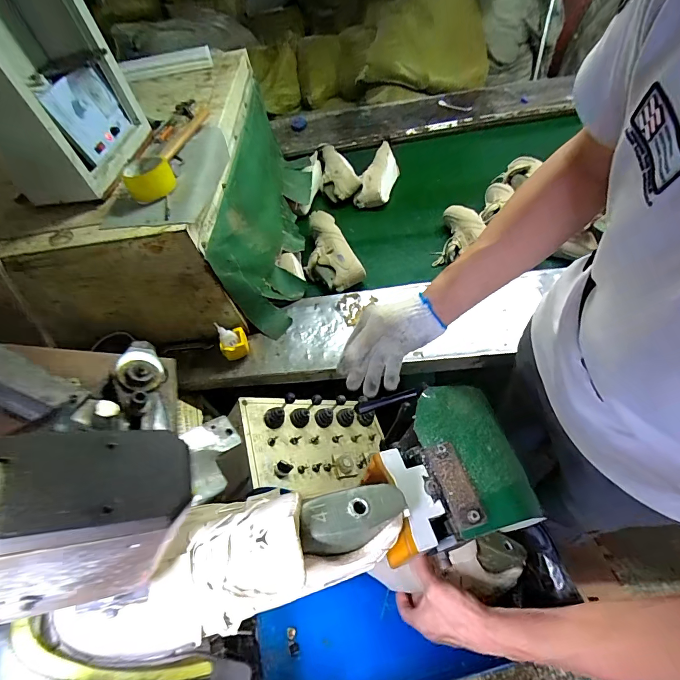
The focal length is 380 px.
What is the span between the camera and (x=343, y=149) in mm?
1380

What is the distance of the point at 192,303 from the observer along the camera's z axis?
0.868 meters

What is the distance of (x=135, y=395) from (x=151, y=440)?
211mm

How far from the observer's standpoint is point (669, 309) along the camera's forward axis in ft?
0.829

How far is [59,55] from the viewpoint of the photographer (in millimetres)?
810

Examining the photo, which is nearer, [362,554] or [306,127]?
[362,554]

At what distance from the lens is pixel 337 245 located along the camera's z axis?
1052 millimetres

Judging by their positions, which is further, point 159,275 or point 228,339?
point 228,339

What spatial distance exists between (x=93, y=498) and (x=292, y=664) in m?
0.449

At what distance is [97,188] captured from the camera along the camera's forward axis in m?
0.774

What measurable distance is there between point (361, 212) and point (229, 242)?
527 millimetres

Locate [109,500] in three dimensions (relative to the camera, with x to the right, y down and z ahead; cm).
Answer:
(-9.5, 6.6, 15.5)

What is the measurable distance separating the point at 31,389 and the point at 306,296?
75.3 centimetres

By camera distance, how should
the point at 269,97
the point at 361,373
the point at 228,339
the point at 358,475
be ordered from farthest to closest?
1. the point at 269,97
2. the point at 228,339
3. the point at 358,475
4. the point at 361,373

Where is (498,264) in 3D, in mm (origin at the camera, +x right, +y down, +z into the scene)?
(201, -96, 477)

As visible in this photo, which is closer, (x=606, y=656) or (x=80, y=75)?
(x=606, y=656)

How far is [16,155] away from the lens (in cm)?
74.9

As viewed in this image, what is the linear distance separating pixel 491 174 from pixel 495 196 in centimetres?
30.2

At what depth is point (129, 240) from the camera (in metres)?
0.718

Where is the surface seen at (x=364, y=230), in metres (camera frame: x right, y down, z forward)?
(0.078, -0.349, 1.203)

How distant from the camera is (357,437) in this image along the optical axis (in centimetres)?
83.9

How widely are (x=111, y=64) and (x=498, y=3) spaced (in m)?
2.025

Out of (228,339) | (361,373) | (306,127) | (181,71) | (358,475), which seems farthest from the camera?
(306,127)
